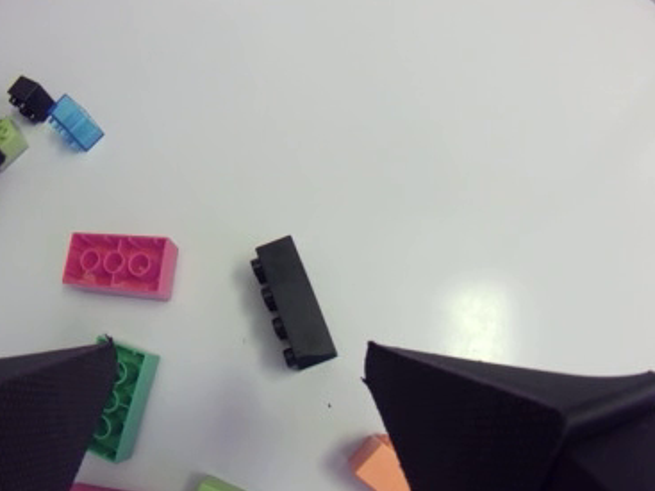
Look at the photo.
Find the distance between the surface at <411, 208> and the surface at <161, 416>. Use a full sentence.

In the real scene, the surface at <411, 208> and the surface at <161, 416> are separated by 186 mm, point to point.

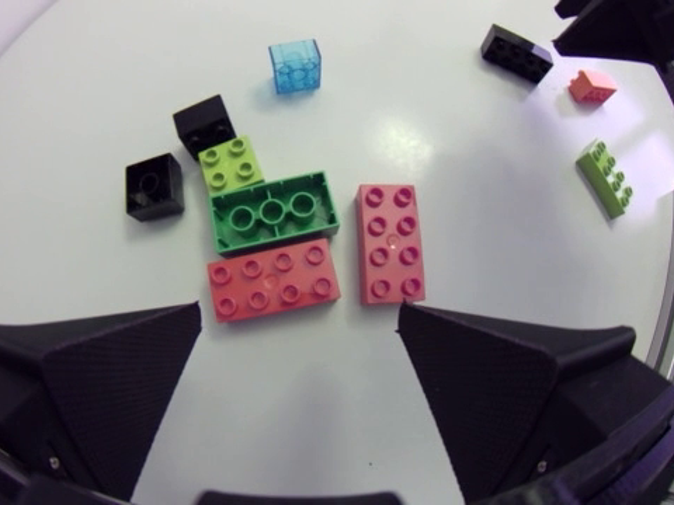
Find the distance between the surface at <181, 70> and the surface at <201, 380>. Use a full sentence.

In the real scene, the surface at <181, 70> and the surface at <201, 380> are separated by 222 mm, point to point.

